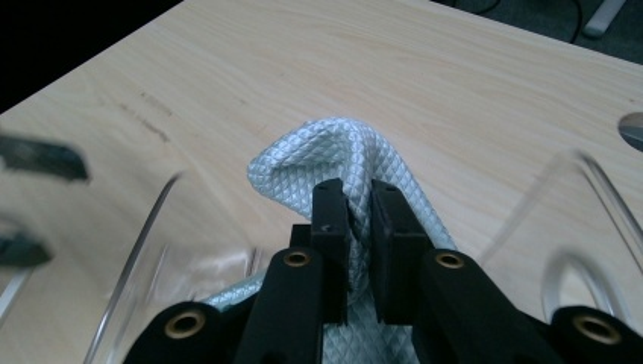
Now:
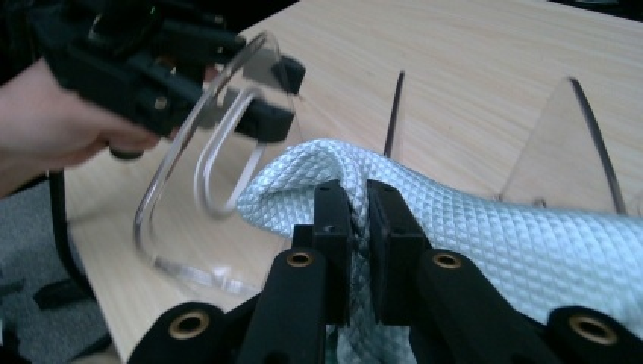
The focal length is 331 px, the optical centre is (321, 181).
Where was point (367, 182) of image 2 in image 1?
moved
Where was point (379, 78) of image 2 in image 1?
[253, 106]
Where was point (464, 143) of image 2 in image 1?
hidden
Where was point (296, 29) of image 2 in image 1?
[167, 45]
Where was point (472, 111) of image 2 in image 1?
hidden
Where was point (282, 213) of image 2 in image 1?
moved
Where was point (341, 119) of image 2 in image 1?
[207, 163]
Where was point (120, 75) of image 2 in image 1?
out of view
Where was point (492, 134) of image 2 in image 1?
hidden
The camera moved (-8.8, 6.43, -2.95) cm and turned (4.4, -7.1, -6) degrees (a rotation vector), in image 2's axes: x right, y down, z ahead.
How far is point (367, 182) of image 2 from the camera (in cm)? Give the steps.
In image 1: it moved, so can't triangulate
Depth ~ 10.4 cm
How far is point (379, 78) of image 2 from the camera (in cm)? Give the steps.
In image 1: (253, 106)
Lens distortion: small
With the camera's turn undone = (253, 106) rotated by (-4.4, 7.1, 6) degrees = (302, 129)
Shift in x = 302 - 379 = -77 px
Pixels from centre = 302 - 321 = -19 px
Depth = (focal length * move right - pixels from centre * move ahead) / shift = (331 * (-8.8) - (-19) * (-2.95)) / (-77) = (-2912.8 - 56.05) / (-77) = -2968.85 / (-77) = 38.6 cm
